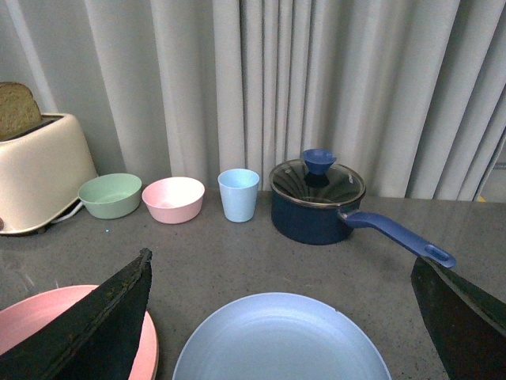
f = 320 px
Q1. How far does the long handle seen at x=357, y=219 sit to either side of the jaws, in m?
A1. 0.147 m right.

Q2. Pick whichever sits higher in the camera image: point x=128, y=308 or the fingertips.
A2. The fingertips.

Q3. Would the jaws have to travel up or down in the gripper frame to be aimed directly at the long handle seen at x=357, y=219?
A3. Down.

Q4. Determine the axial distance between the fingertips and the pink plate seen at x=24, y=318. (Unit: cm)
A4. About 17.4 cm.

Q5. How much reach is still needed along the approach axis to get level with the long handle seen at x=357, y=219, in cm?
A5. About 31.4 cm.

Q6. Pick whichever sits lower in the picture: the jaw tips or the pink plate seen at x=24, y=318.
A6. The pink plate seen at x=24, y=318.

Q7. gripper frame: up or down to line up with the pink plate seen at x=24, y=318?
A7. Down.

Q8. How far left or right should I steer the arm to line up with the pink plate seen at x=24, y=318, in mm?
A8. 286 mm left.

